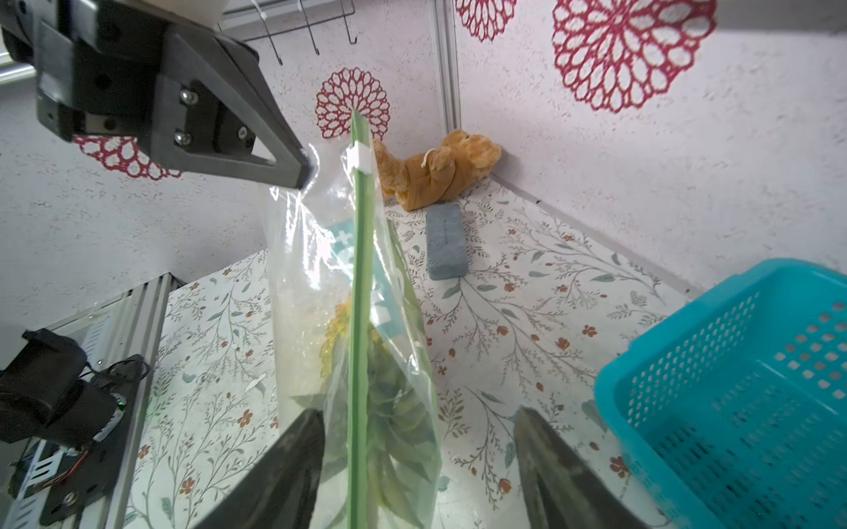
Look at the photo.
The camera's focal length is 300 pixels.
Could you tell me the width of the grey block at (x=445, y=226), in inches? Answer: Probably around 2.6 inches.
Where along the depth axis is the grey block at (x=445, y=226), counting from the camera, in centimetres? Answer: The camera is 53.8 centimetres from the grey block at (x=445, y=226).
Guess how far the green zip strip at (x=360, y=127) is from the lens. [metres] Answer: That's 0.140 metres.
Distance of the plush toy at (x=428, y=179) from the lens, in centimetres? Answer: Roughly 58.3 centimetres from the viewpoint.
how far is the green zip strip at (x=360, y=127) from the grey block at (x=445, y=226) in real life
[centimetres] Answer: Best guess: 40.5 centimetres.
